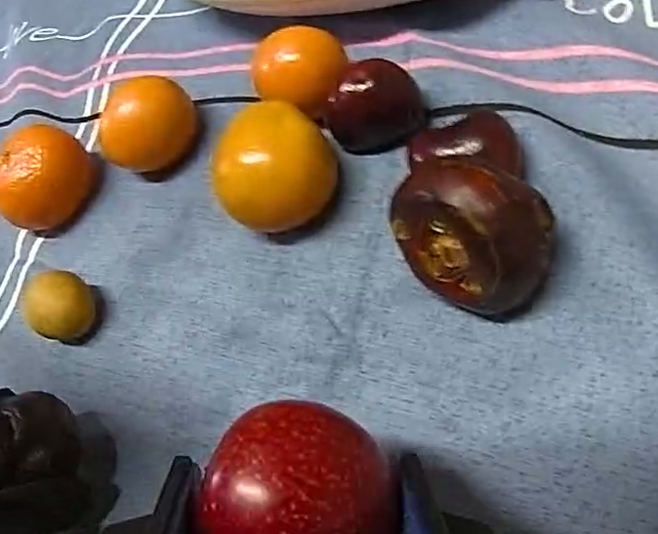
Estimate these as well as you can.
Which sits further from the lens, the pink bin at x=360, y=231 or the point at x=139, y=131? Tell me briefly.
I'd need a view that shows the pink bin, and this one doesn't.

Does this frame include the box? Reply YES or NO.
NO

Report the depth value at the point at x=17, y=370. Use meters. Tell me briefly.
0.209 m or so.

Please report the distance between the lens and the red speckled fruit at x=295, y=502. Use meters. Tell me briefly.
It's roughly 0.094 m from the lens.

